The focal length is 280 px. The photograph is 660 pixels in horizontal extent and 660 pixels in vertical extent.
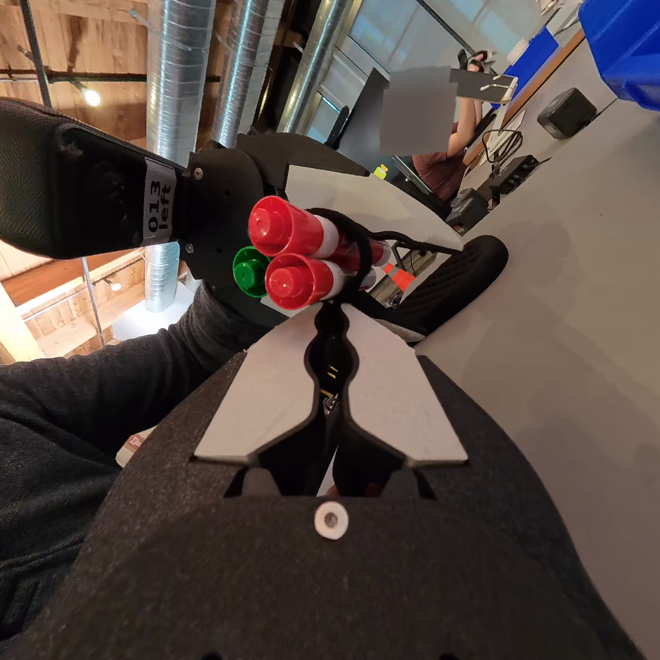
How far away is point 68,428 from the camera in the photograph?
12.74 inches

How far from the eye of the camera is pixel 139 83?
2.643 meters

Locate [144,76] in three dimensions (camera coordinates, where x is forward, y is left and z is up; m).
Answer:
(2.645, 1.772, 2.419)

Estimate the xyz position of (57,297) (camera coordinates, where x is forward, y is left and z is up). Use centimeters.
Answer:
(335.6, 330.6, 39.4)

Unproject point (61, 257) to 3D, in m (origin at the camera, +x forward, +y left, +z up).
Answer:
(0.092, 0.089, 0.024)

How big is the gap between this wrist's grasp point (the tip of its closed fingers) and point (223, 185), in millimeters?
87

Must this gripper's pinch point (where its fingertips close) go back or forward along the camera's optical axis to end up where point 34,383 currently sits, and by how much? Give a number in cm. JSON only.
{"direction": "forward", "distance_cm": 17.7}

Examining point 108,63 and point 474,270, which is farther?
point 108,63

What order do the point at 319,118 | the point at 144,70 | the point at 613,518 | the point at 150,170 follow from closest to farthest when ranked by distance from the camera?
the point at 613,518, the point at 150,170, the point at 144,70, the point at 319,118

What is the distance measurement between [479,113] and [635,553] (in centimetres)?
205.3

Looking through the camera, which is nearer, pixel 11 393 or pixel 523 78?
pixel 11 393

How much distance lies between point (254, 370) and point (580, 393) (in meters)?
0.145

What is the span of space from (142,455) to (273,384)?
0.112 ft

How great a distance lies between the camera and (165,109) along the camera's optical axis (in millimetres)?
2399

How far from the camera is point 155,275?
12.812ft

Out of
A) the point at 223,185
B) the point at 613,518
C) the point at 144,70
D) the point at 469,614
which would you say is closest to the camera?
the point at 469,614

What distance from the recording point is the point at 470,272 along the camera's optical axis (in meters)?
0.276

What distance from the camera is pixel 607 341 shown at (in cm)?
13.2

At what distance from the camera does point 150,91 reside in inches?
92.39

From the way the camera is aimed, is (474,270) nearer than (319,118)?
Yes

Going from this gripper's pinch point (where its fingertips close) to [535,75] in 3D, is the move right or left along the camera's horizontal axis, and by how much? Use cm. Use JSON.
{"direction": "right", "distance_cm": 93.2}

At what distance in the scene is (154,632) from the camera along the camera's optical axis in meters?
0.038

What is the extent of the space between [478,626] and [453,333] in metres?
0.248

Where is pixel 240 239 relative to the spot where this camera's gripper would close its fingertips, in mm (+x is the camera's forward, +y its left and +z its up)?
(8, 49, 39)

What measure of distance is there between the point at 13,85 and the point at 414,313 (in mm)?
3306

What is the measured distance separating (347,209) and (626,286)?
15.0 cm

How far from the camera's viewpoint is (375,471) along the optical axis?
0.070 m
